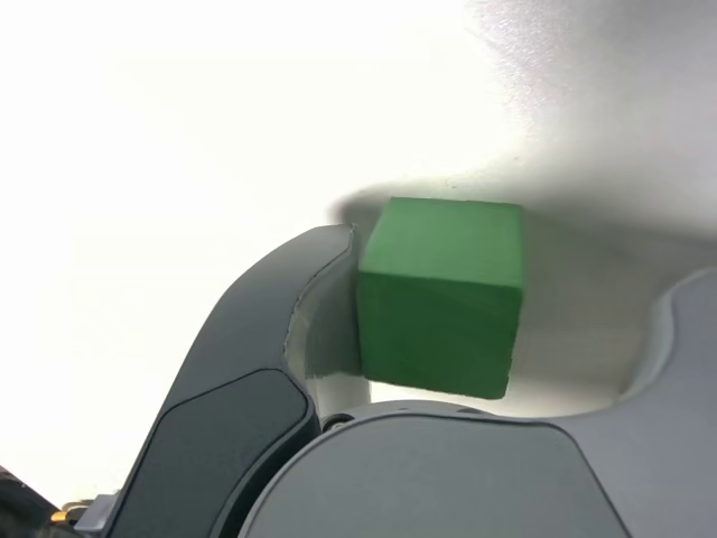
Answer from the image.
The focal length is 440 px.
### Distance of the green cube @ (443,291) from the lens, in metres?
Approximately 0.103 m.

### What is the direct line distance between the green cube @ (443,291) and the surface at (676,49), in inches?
Approximately 2.9 in.

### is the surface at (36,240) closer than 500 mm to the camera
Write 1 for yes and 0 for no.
1

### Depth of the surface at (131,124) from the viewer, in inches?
Approximately 5.8 in.

